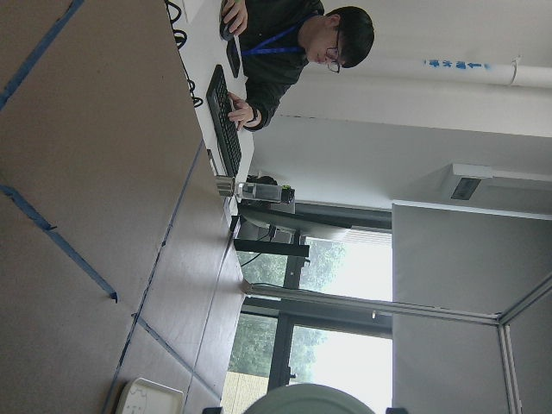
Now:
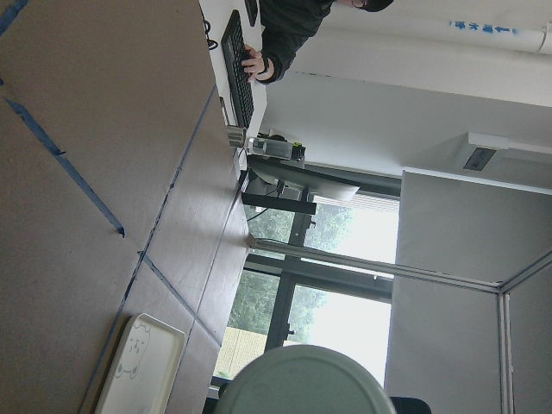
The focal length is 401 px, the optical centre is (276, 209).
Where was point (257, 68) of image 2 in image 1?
[244, 117]
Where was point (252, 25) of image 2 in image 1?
[235, 77]
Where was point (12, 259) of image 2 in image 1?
[4, 340]
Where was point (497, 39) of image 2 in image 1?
[471, 74]
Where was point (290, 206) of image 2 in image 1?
[283, 250]
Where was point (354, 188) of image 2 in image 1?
[346, 229]
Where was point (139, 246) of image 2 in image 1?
[132, 308]
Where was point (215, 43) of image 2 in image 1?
[200, 100]
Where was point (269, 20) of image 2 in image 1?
[252, 72]
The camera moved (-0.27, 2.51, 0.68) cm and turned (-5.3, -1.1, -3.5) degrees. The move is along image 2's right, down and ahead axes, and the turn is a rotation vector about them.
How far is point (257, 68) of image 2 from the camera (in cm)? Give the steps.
Match in image 1: (244, 117)
Lens distortion: small
Corrected for the turn = (244, 117) rotated by (5.3, 1.1, 3.5) degrees = (258, 76)
Parallax in y = 76 - 68 = 8 px, too small to triangulate
Depth ≈ 137.7 cm
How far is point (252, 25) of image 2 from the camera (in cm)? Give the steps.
Match in image 1: (235, 77)
Lens distortion: small
Corrected for the turn = (235, 77) rotated by (5.3, 1.1, 3.5) degrees = (251, 33)
Parallax in y = 33 - 25 = 8 px, too small to triangulate
Depth ≈ 140.5 cm
